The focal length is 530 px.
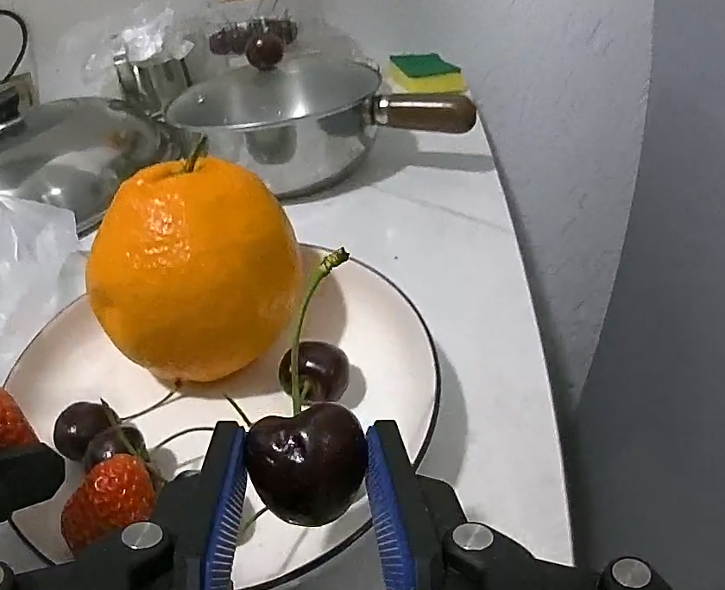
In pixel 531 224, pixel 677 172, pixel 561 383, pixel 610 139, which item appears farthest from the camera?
pixel 561 383

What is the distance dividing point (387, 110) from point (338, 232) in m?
0.097

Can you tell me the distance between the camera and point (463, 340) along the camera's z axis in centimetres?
25.1

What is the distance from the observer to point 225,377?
0.741 feet

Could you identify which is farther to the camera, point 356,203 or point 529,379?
point 356,203

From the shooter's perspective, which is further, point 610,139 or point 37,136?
point 610,139

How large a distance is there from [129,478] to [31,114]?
1.396ft

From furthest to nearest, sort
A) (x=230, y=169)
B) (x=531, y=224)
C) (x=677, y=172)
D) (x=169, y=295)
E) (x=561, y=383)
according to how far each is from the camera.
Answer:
(x=561, y=383) → (x=531, y=224) → (x=677, y=172) → (x=230, y=169) → (x=169, y=295)

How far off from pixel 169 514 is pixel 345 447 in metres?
0.042

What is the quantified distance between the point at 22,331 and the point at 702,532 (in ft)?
1.493

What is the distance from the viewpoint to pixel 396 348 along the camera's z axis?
0.716 feet

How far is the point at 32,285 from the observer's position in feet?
0.758

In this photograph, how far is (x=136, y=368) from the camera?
233mm

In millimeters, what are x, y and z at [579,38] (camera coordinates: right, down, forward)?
(272, -308, 558)

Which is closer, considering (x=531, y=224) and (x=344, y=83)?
(x=344, y=83)

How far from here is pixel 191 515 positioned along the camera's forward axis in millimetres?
83

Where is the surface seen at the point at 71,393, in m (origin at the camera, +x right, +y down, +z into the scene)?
(-0.135, 0.046, 0.218)

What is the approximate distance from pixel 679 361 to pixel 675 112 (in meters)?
0.197

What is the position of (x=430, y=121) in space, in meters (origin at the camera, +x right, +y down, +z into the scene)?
(0.048, -0.119, 0.353)

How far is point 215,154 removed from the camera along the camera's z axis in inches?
13.40

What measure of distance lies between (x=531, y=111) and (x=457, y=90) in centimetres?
14.3

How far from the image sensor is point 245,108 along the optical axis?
391 mm

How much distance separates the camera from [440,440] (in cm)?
20.8
